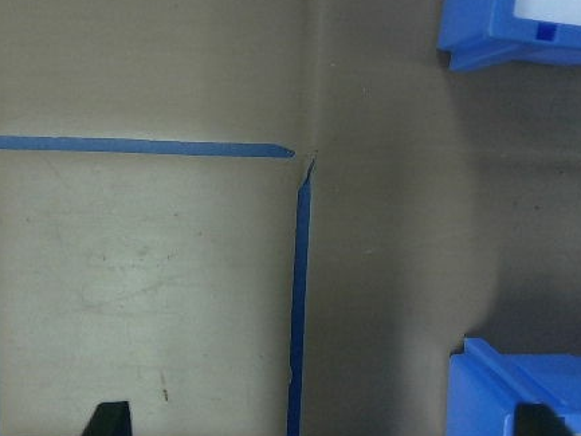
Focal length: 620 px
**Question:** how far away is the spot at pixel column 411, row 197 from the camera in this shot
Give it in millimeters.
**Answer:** 477 millimeters or so.

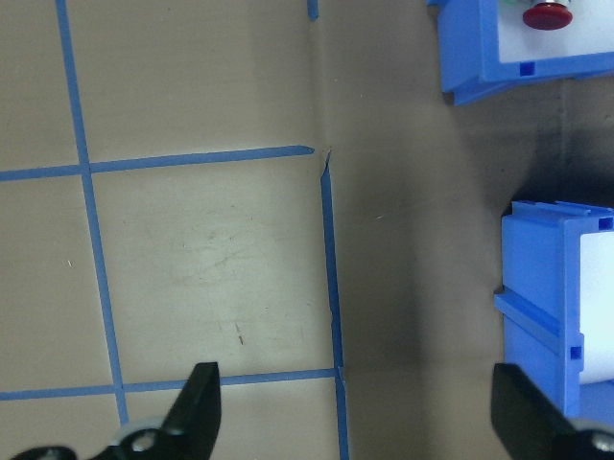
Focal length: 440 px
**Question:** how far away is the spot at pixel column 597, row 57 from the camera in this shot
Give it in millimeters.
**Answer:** 325 millimeters or so.

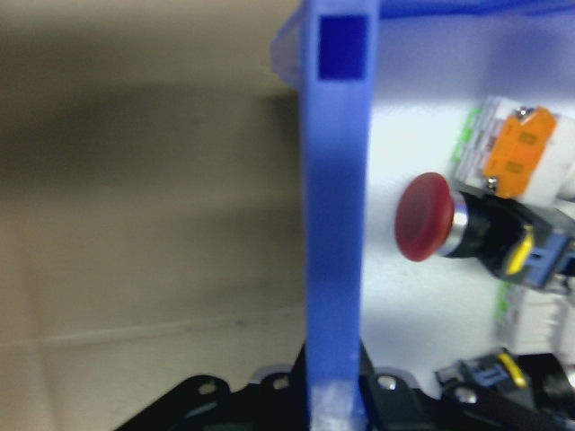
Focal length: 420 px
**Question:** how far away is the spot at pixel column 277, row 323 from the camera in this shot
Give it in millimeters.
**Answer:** 322 millimeters or so.

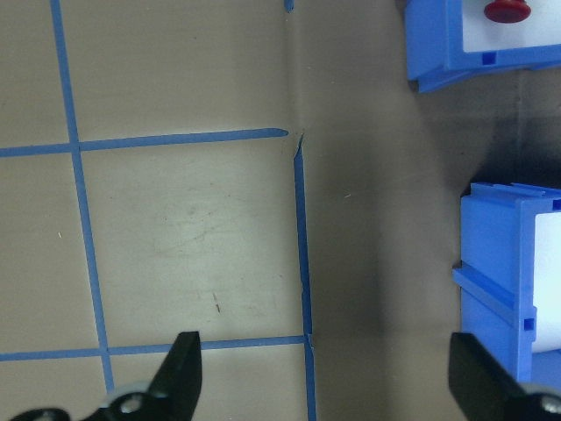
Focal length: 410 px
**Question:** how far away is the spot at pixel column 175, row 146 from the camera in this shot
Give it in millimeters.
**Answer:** 441 millimeters or so.

